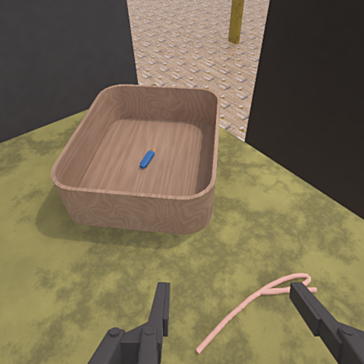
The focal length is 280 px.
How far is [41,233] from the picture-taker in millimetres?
328

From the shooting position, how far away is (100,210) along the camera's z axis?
309 mm

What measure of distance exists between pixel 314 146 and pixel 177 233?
1.852 feet

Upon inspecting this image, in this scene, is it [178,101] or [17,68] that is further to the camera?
[17,68]

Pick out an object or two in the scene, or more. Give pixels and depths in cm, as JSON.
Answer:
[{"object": "bin", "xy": [122, 150], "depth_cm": 42.2}, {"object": "plug", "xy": [147, 158], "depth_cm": 39.7}]

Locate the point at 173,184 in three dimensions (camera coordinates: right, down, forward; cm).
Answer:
(-1.0, 0.3, 37.3)

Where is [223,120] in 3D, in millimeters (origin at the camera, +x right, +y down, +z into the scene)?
(229, -337, 1572)

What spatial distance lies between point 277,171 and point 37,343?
33.2 centimetres

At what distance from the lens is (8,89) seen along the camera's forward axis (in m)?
0.490

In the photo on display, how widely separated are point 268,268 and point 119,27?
51.1cm

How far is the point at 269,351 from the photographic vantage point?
242 mm

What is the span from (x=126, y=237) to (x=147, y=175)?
0.099m

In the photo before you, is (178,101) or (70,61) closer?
(178,101)

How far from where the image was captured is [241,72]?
1.963 meters

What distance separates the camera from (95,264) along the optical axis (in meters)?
0.300

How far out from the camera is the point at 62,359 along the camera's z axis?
0.790 ft

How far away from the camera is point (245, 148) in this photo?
42.6 centimetres

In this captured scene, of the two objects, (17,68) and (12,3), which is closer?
(12,3)
